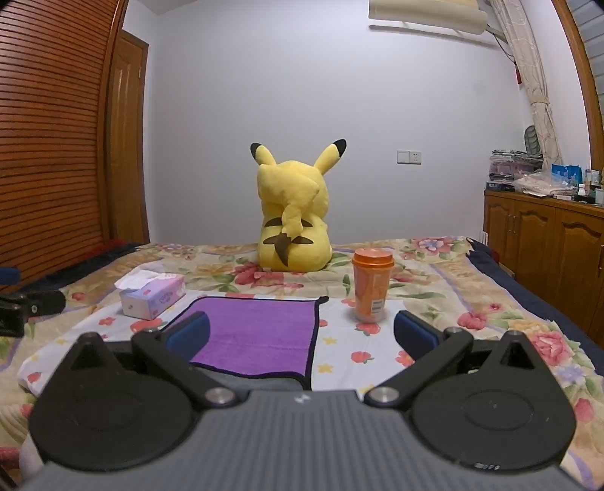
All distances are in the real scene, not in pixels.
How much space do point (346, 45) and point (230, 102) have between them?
913 mm

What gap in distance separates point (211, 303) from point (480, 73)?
2.24 meters

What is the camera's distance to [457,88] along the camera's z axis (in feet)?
4.98

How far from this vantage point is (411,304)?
60.7 cm

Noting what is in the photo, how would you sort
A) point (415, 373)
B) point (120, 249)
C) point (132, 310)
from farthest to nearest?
point (120, 249) > point (132, 310) > point (415, 373)

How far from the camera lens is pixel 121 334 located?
45.0 centimetres

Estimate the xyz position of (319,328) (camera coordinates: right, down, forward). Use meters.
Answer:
(0.028, 0.150, 0.508)

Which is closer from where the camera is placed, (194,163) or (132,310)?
(132,310)

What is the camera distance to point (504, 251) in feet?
4.74

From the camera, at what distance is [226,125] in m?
1.78

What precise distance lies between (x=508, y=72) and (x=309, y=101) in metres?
1.62

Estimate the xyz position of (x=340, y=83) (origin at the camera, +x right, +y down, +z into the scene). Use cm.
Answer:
(24.1, -110.4, 163.2)

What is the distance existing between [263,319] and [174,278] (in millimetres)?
252

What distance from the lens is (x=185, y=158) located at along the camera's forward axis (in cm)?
186.2

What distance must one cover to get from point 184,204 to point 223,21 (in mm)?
1506

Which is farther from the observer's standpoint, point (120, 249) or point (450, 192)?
point (450, 192)

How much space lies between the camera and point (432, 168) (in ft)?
5.55

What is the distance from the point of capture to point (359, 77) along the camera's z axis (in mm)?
1606

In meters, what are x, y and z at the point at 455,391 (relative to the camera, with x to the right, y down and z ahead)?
(0.036, 0.034, 0.053)

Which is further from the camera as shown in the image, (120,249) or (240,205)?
(240,205)

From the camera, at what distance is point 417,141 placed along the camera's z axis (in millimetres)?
1664

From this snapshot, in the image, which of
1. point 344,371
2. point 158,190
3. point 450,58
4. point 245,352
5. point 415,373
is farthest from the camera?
point 158,190

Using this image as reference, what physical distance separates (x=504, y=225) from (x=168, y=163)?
7.869ft
